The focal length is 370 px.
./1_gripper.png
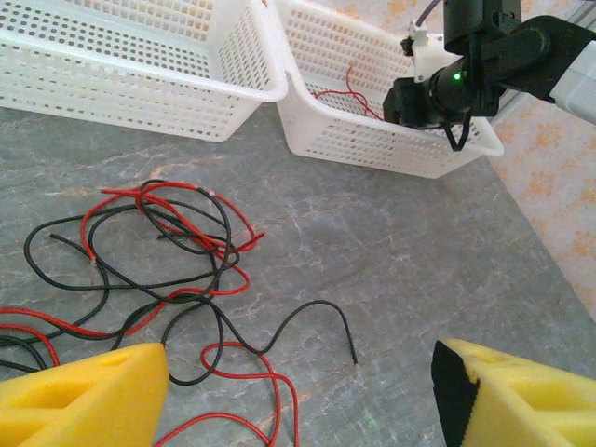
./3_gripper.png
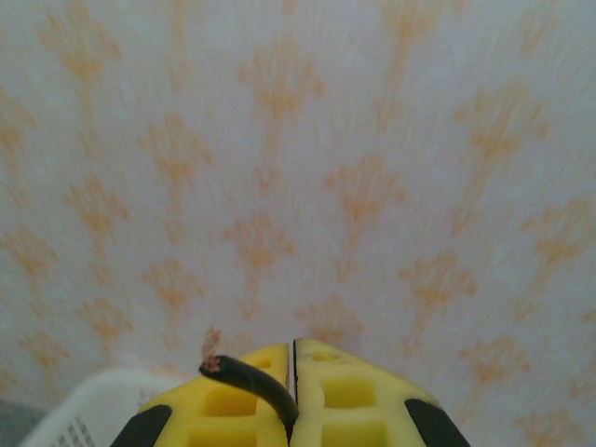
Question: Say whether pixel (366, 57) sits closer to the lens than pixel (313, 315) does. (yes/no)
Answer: yes

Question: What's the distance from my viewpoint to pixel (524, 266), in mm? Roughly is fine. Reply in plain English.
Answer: The camera's distance to pixel (524, 266) comes out to 267 millimetres.

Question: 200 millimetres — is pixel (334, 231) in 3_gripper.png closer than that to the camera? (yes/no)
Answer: no

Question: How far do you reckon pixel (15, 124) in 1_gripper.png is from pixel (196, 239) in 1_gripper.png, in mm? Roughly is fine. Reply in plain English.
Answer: The segment joining pixel (15, 124) in 1_gripper.png and pixel (196, 239) in 1_gripper.png has a length of 203 millimetres.

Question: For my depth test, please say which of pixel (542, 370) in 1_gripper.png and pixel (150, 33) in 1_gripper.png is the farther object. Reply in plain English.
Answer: Depth comparison of pixel (542, 370) in 1_gripper.png and pixel (150, 33) in 1_gripper.png: the farther is pixel (150, 33) in 1_gripper.png.

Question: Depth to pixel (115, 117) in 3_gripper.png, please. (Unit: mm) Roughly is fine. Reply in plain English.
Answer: Seen from the camera, pixel (115, 117) in 3_gripper.png lies at a depth of 269 millimetres.

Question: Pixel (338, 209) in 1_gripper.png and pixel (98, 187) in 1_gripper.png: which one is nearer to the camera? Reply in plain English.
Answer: Of pixel (98, 187) in 1_gripper.png and pixel (338, 209) in 1_gripper.png, the one nearer the lens is pixel (98, 187) in 1_gripper.png.

